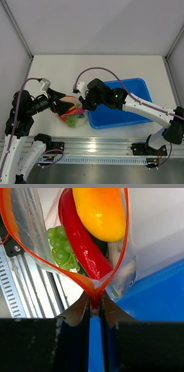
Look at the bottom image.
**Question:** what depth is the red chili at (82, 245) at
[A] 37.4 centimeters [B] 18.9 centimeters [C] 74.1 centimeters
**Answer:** B

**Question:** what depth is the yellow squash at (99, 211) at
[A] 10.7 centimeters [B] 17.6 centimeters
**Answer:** B

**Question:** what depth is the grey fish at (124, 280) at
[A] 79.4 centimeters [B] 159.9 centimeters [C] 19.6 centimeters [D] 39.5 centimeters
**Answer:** C

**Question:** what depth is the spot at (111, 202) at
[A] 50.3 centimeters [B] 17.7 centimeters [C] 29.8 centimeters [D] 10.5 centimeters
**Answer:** B

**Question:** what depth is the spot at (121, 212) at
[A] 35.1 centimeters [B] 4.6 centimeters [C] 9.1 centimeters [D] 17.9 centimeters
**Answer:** D

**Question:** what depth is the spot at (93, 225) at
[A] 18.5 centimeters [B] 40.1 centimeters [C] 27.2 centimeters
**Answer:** A

